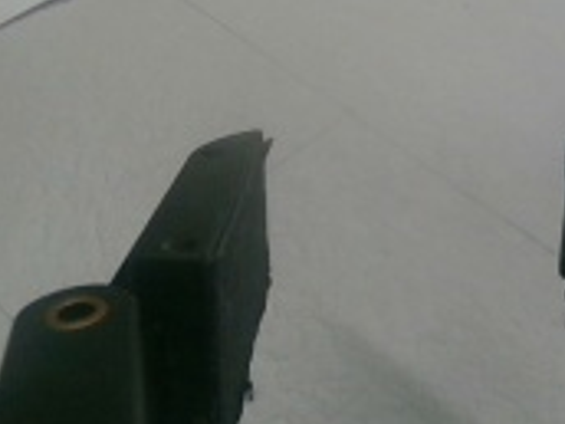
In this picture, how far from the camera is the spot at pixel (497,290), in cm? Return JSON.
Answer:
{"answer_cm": 15.2}
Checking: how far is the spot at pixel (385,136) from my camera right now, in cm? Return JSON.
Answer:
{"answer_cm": 18.0}
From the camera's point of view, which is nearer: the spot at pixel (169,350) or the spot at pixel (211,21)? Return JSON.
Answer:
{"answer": "spot at pixel (169,350)"}
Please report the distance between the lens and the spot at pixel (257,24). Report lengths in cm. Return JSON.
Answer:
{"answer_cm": 20.6}
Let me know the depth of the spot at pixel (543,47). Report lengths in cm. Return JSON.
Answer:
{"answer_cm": 20.0}
